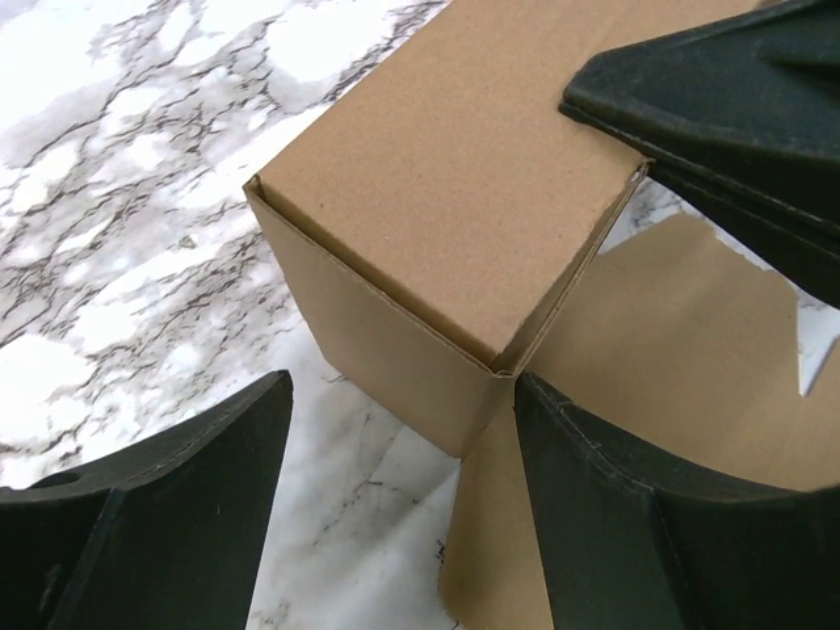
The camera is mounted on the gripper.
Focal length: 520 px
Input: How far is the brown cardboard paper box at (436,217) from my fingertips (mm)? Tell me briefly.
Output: The brown cardboard paper box at (436,217) is located 62 mm from the end effector's fingertips.
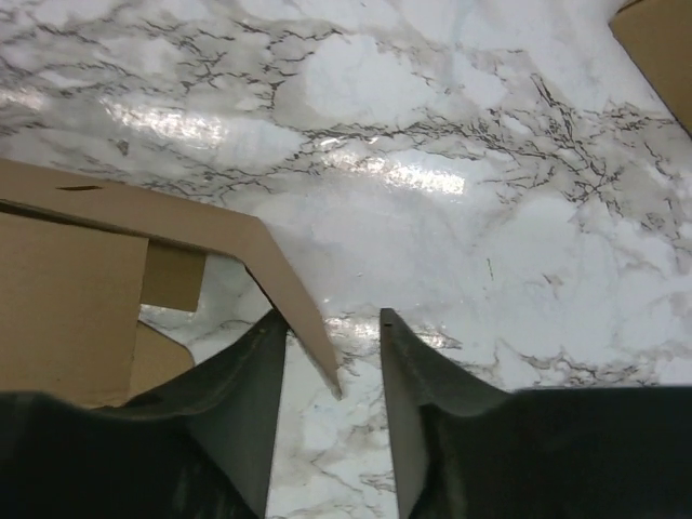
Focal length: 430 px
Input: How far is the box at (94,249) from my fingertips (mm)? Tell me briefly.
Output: The box at (94,249) is located 76 mm from the end effector's fingertips.
